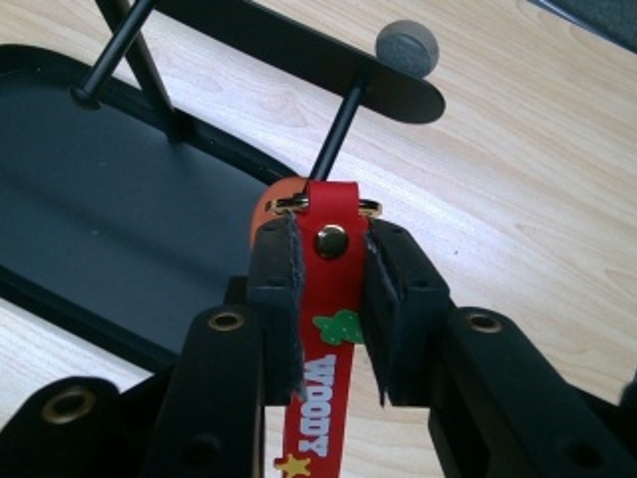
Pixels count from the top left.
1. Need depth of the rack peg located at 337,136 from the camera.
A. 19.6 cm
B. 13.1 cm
B.
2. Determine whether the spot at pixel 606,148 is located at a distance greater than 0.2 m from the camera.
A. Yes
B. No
A.
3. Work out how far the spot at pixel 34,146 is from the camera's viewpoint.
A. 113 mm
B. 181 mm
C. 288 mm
C.
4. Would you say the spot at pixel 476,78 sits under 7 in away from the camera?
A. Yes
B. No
B.
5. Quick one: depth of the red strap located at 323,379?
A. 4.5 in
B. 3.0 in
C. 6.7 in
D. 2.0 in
A.
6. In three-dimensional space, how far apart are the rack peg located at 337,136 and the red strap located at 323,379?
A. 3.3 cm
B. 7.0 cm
B.
